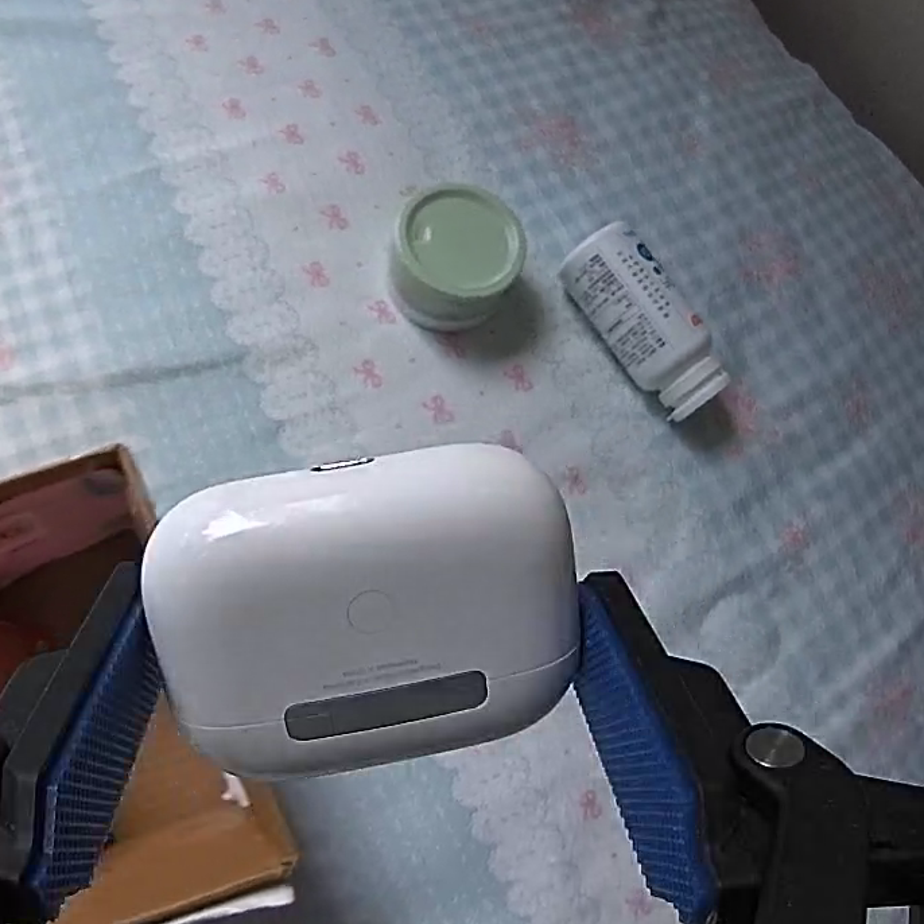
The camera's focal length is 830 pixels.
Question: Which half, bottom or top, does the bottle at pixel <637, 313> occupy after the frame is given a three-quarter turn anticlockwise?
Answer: bottom

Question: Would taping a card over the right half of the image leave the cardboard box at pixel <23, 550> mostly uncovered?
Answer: yes

